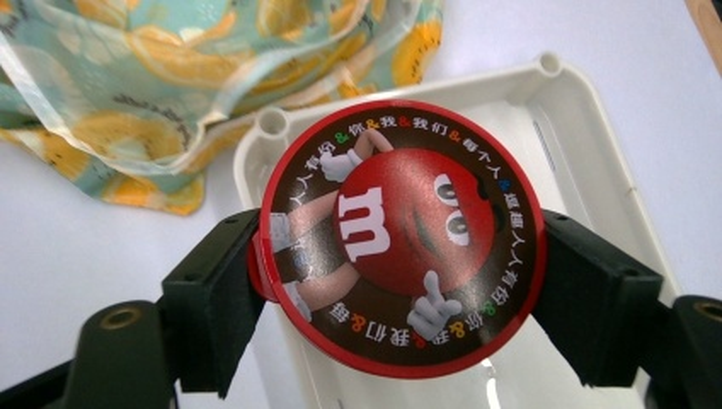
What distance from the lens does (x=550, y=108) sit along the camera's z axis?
23.9cm

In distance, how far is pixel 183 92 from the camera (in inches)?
6.17

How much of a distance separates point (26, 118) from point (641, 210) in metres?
0.317

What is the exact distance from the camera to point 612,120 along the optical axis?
0.863 feet

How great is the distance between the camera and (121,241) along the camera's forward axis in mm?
189

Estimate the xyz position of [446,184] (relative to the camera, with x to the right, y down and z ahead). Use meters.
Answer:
(0.021, -0.005, 0.087)

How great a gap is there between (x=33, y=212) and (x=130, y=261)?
0.053 m

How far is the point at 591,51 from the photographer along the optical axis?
0.270 metres

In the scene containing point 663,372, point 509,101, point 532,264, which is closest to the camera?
point 663,372

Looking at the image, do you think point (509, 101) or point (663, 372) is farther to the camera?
point (509, 101)

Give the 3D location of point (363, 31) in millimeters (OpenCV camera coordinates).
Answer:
(2, -94, 198)

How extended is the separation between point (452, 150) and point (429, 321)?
0.040m

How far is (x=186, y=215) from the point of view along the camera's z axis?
0.197 metres

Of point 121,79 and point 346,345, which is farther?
point 121,79

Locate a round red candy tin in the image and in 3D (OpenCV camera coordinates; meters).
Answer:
(401,234), at (0.009, 0.006, 0.083)

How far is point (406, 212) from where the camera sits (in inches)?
3.31

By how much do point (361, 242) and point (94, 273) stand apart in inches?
6.70

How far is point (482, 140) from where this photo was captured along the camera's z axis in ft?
0.302
